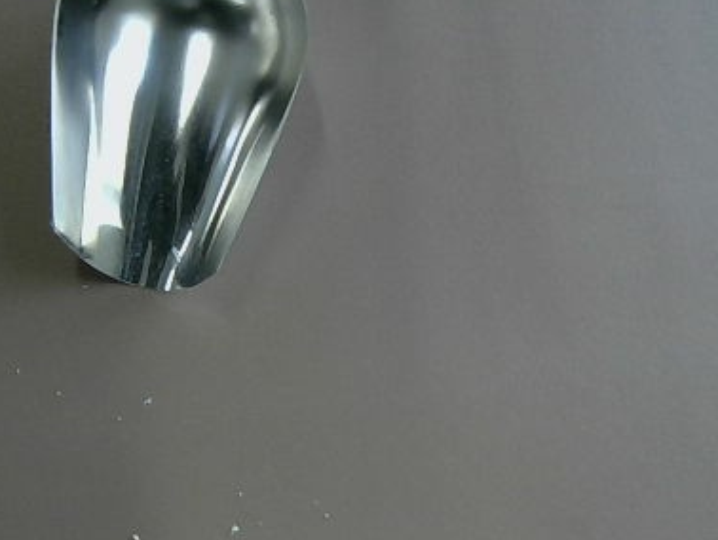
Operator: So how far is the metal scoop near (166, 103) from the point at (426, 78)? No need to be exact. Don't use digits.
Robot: eleven centimetres
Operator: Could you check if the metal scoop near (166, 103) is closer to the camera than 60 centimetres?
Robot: yes
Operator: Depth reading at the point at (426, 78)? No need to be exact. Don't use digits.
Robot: thirty-nine centimetres
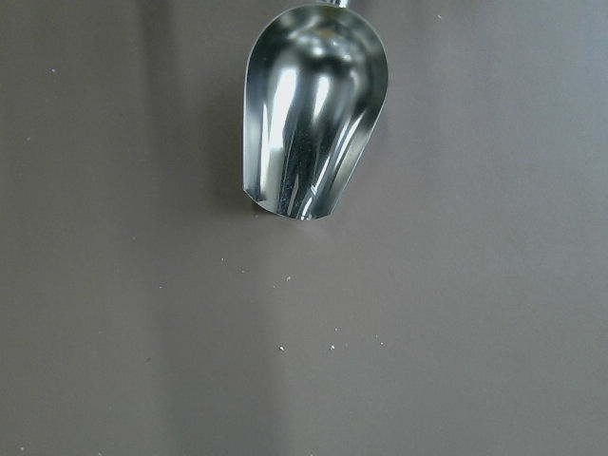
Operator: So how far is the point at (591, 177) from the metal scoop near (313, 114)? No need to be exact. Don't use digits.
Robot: twenty-one centimetres
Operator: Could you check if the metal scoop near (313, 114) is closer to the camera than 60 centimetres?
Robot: yes
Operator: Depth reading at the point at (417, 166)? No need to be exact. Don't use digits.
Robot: thirty-three centimetres
